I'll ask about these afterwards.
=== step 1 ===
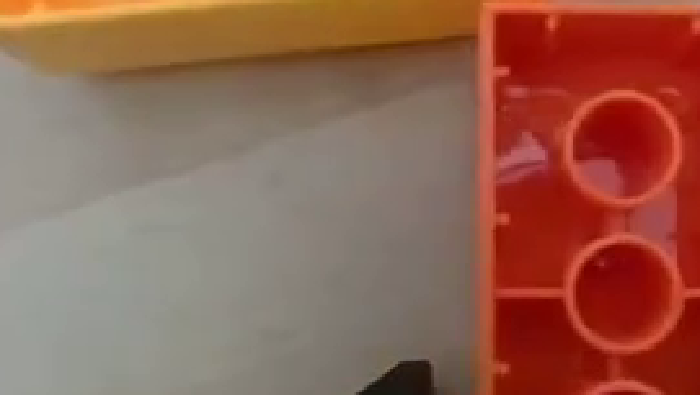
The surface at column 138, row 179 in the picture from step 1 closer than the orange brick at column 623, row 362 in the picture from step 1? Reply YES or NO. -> NO
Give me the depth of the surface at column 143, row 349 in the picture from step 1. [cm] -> 11.8
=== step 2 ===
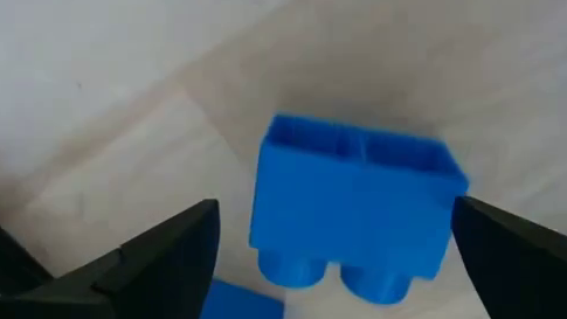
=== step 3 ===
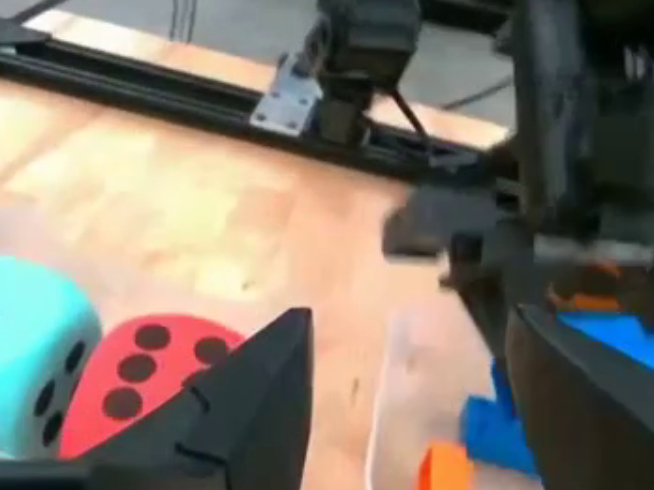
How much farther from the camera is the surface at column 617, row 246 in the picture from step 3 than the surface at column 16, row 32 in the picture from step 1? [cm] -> 15.5
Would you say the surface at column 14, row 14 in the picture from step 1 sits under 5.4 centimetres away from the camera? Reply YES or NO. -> NO
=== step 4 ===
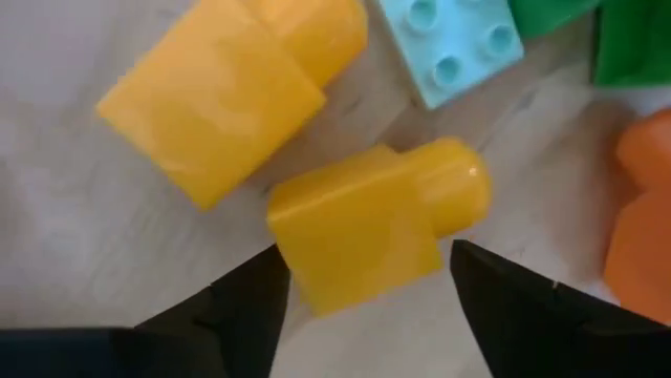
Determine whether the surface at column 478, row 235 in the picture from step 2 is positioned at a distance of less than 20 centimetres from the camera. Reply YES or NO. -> YES
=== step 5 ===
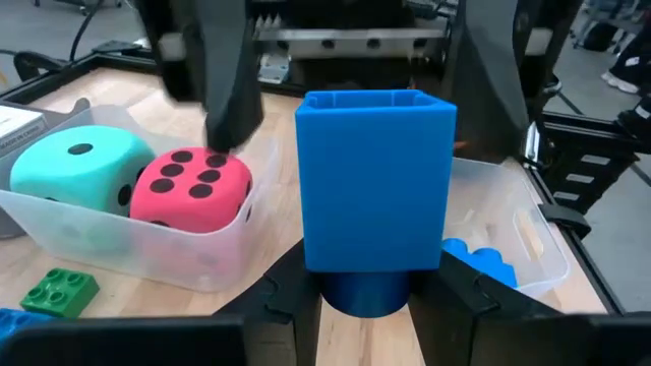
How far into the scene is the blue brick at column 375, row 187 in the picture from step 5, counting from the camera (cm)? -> 6.9
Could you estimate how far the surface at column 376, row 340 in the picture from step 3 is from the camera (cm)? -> 43.6
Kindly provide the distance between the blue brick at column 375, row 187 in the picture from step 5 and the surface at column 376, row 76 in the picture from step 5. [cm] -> 10.5
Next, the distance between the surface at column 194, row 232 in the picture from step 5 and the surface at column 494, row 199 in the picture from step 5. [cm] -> 30.5
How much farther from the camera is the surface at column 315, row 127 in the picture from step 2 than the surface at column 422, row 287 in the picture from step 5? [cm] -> 4.3
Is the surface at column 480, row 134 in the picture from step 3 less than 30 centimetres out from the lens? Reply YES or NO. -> NO
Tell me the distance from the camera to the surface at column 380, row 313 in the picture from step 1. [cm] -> 11.4
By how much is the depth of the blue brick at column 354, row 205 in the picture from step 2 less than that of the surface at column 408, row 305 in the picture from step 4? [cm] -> 2.7
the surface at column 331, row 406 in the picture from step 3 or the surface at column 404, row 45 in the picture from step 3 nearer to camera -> surface at column 331, row 406 in the picture from step 3
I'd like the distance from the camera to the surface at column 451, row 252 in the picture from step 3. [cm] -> 23.8
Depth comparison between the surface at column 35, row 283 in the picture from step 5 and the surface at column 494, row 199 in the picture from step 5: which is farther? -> surface at column 494, row 199 in the picture from step 5
